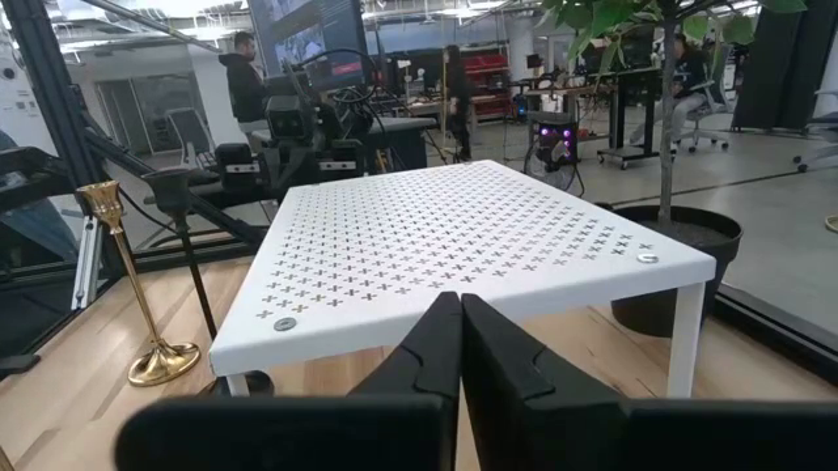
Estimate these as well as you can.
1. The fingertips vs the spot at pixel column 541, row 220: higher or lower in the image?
lower
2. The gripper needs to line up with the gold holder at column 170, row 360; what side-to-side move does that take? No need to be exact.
265 millimetres left
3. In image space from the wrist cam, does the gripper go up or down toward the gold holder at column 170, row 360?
down
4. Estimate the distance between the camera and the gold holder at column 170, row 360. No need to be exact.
approx. 427 millimetres
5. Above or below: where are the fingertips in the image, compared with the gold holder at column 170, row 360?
above
